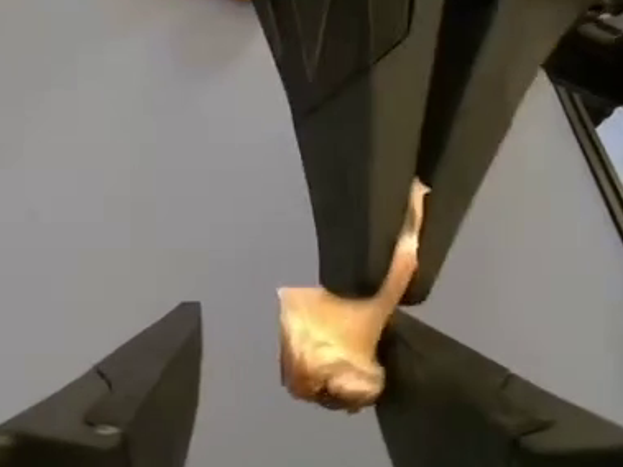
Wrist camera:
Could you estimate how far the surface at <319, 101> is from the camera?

3.8in

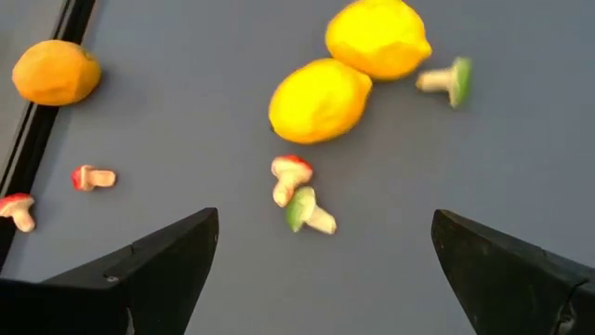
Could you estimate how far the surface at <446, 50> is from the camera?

8.5in

